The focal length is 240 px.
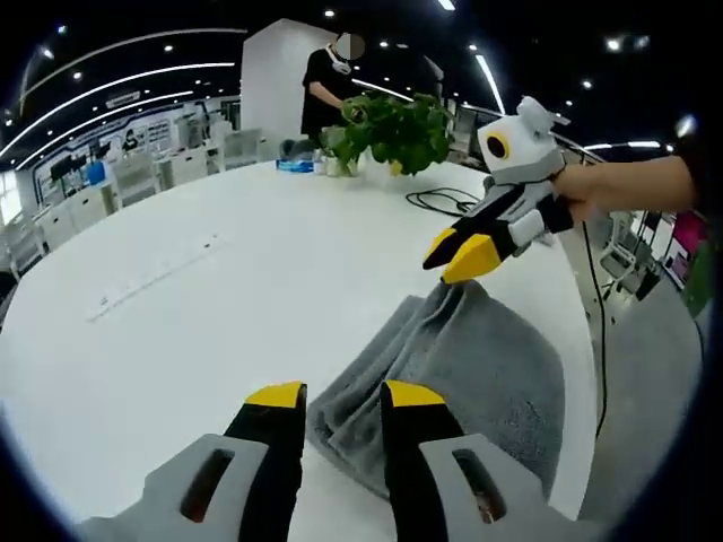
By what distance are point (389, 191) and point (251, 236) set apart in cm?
41.3

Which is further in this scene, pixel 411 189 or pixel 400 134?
pixel 411 189

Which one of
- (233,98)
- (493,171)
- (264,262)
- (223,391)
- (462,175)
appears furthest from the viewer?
(233,98)

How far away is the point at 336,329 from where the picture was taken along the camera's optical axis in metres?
0.229

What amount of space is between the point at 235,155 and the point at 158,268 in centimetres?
260.2

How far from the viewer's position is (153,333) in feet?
0.611

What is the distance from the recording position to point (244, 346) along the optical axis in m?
0.199

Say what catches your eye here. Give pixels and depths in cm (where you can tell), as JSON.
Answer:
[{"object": "person", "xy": [328, 85], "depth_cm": 115.6}, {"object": "grey towel", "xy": [463, 363]}, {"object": "white table", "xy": [226, 305], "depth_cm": 23.8}, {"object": "leafy plant", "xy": [395, 130], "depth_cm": 52.8}, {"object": "black cable", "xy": [443, 201]}]

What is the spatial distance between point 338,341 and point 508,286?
0.902 feet

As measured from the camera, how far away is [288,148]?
0.787 metres

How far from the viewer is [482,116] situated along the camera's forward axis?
15.234ft

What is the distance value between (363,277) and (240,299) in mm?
151

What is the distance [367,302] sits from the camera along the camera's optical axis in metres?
0.265

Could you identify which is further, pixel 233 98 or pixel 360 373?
pixel 233 98

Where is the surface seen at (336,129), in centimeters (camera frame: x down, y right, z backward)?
(-42.1, -5.2, -60.2)

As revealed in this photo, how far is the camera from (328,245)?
35.8 cm

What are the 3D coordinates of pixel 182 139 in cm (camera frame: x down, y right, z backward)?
(-179.5, -227.5, -217.9)

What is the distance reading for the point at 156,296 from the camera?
0.757ft
